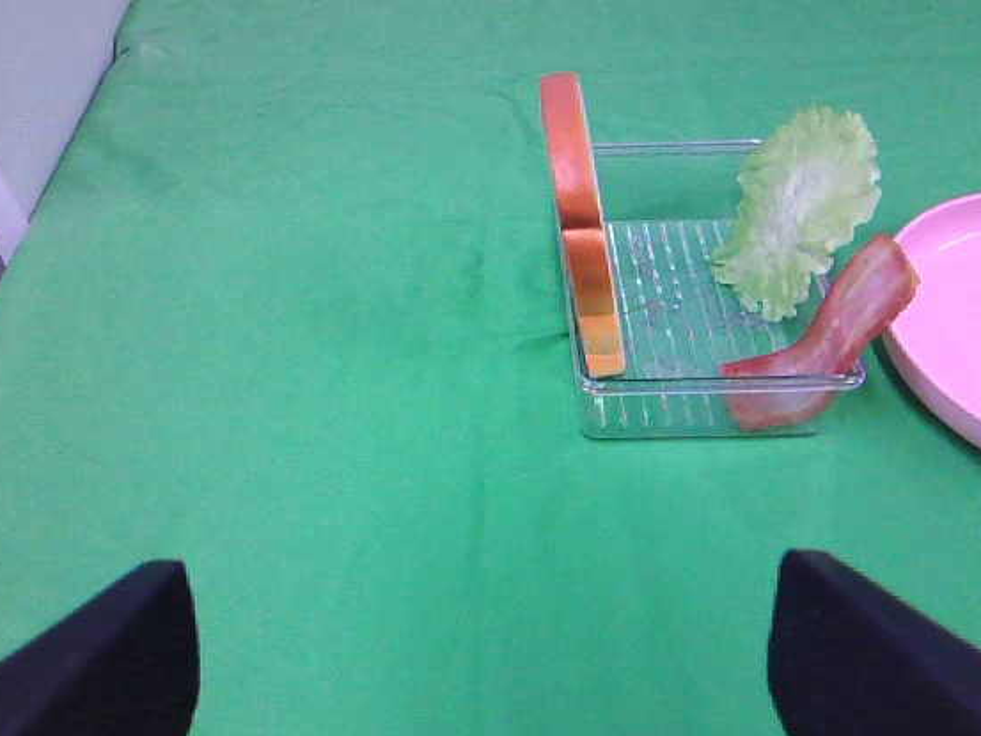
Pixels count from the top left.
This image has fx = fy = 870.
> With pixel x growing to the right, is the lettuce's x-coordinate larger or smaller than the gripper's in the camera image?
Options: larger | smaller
larger
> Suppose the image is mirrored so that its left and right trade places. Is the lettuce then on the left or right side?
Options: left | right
left
